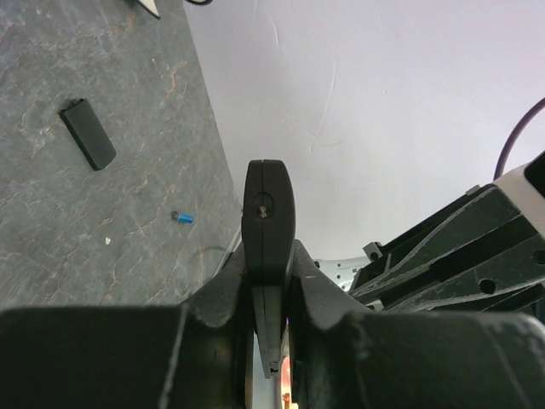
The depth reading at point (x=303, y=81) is 71.8 cm.
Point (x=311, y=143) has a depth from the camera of 76.2 cm.
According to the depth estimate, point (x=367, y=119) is 73.9 cm from the camera.
